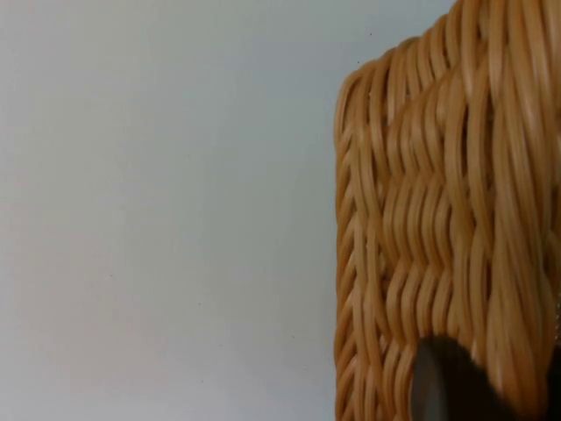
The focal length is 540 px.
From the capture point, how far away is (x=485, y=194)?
101 mm

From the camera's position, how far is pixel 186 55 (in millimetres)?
260

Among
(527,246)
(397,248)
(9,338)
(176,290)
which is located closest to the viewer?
(527,246)

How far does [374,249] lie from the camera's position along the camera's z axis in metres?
0.14

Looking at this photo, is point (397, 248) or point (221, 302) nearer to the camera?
point (397, 248)

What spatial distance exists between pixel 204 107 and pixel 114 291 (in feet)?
0.32

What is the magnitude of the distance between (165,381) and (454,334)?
172mm

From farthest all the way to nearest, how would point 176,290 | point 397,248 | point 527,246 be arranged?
1. point 176,290
2. point 397,248
3. point 527,246

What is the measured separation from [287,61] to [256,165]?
6.0 cm

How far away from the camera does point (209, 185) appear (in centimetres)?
26.3

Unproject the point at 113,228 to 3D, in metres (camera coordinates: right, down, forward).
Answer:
(-0.075, 0.004, 0.237)

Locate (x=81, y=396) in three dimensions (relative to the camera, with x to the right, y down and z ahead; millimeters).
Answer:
(-84, 74, 227)

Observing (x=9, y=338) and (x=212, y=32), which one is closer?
(x=9, y=338)

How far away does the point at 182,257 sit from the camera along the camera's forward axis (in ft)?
0.83

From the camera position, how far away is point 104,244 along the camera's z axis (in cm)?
23.5

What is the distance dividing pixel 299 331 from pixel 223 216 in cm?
7.5

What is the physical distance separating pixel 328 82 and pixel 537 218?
22.6 centimetres

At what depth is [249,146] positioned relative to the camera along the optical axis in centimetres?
27.6

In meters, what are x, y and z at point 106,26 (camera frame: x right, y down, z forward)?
(-0.078, -0.085, 0.240)

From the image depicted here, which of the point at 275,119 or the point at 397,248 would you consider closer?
the point at 397,248

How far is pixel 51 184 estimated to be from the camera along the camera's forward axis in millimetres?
224

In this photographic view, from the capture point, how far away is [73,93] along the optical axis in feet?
0.76

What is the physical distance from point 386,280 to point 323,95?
188mm
